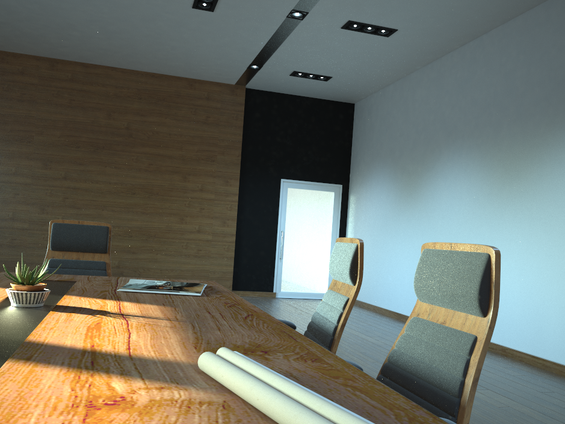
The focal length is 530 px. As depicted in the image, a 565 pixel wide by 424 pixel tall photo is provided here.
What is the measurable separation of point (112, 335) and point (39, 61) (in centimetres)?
831

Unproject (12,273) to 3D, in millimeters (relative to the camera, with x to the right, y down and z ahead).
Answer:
(-1529, 346, 2989)

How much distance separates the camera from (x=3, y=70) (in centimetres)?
838

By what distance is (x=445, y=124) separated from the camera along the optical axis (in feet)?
23.6

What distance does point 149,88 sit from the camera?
901 centimetres

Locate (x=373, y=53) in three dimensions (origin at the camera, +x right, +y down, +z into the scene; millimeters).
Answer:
(1261, -2174, 7480)

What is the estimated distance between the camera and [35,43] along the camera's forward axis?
7959 mm

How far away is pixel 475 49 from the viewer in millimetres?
6728

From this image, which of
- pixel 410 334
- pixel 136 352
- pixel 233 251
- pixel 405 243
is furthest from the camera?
pixel 233 251

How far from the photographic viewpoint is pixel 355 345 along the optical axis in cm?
568

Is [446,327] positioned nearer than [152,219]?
Yes

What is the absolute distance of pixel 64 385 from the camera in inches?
38.7

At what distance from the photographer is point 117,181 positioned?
8.82 meters

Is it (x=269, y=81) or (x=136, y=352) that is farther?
(x=269, y=81)

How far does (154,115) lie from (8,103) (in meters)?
2.25

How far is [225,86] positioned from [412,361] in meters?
8.26

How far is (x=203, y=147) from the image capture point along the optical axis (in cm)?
924

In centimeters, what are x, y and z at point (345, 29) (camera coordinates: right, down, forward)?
(78, -224, 671)

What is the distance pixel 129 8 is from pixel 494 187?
4.78m

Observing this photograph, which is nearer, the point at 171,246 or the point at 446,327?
the point at 446,327

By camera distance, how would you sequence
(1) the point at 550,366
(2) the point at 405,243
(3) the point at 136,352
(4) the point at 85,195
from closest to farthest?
(3) the point at 136,352
(1) the point at 550,366
(2) the point at 405,243
(4) the point at 85,195

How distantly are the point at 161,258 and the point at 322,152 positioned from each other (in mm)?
3524

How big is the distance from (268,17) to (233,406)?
6.15 metres
